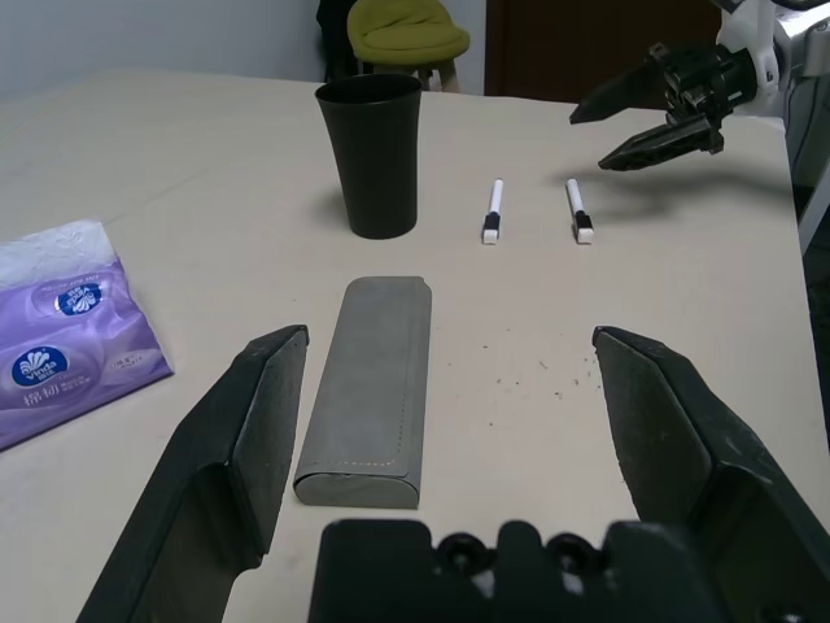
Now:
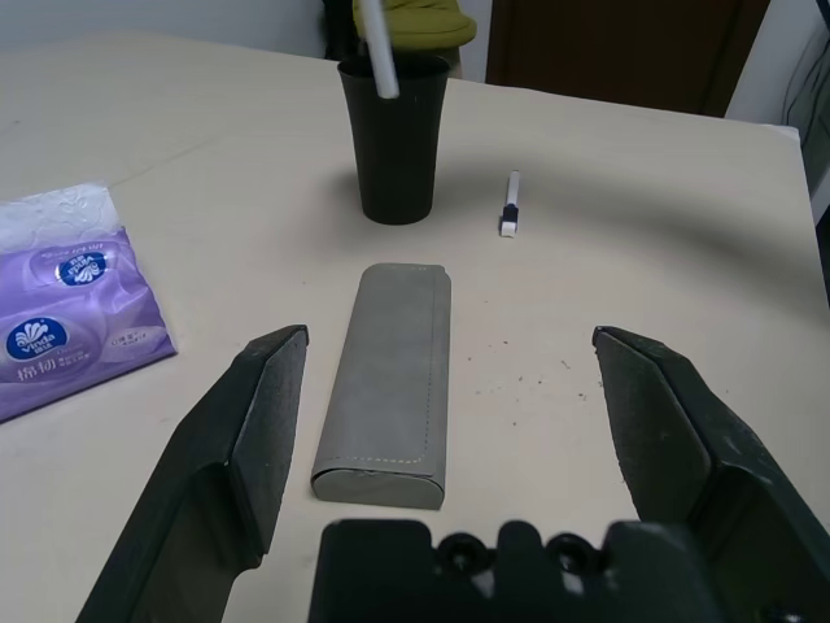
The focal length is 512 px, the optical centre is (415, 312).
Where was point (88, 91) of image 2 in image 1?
[93, 129]
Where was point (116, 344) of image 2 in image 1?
[114, 368]
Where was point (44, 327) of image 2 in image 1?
[46, 355]
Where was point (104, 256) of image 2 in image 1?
[99, 286]
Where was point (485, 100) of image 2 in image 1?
[471, 112]
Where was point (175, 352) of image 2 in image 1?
[172, 372]
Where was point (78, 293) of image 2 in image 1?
[76, 322]
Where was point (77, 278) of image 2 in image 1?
[74, 308]
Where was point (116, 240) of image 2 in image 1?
[111, 271]
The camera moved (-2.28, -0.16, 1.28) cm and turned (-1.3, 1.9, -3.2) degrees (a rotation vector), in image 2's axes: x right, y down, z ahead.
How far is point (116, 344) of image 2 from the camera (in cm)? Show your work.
Match in image 1: (114, 368)
Lens distortion: small
With the camera's turn undone = (114, 368) rotated by (1.3, -1.9, 3.2) degrees = (89, 340)
Disparity in x = 89 - 116 = -27 px
Pixels from centre = 89 - 415 = -326 px
Depth = (focal length · move right - pixels from centre · move ahead) / disparity = (512 · (-2.28) - (-326) · 1.28) / (-27) = (-1167.36 - (-417.28)) / (-27) = -750.08 / (-27) = 27.8 cm
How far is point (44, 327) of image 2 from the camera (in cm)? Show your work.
Match in image 1: (46, 355)
Lens distortion: small
With the camera's turn undone = (46, 355) rotated by (1.3, -1.9, 3.2) degrees = (18, 323)
Disparity in x = 18 - 44 = -26 px
Pixels from centre = 18 - 415 = -397 px
Depth = (focal length · move right - pixels from centre · move ahead) / disparity = (512 · (-2.28) - (-397) · 1.28) / (-26) = (-1167.36 - (-508.16)) / (-26) = -659.2 / (-26) = 25.4 cm
